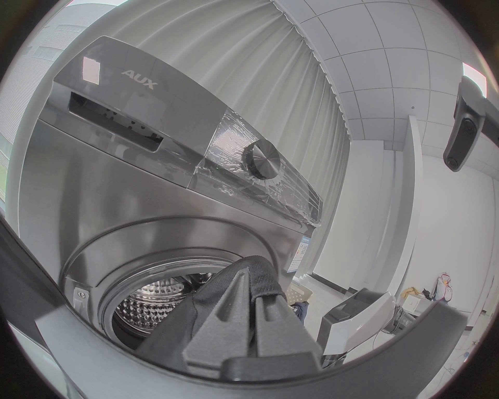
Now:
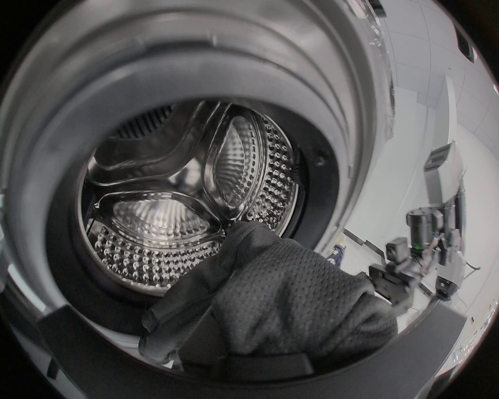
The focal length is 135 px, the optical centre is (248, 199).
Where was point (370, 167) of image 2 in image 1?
[281, 260]
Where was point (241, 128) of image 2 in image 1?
hidden
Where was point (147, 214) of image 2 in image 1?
hidden
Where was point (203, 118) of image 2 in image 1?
hidden
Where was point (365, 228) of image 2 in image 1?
[347, 277]
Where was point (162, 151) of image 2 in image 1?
hidden
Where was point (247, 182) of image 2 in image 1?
hidden
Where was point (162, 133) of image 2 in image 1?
hidden
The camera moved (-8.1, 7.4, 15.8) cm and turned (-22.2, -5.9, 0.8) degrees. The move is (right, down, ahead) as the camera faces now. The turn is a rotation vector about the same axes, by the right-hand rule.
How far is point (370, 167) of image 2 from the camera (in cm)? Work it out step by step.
In image 1: (281, 260)
Lens distortion: too large to triangulate
Estimated depth: about 16.7 cm
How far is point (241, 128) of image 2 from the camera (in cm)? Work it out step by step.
In image 1: hidden, so can't triangulate
Estimated depth: about 35.9 cm
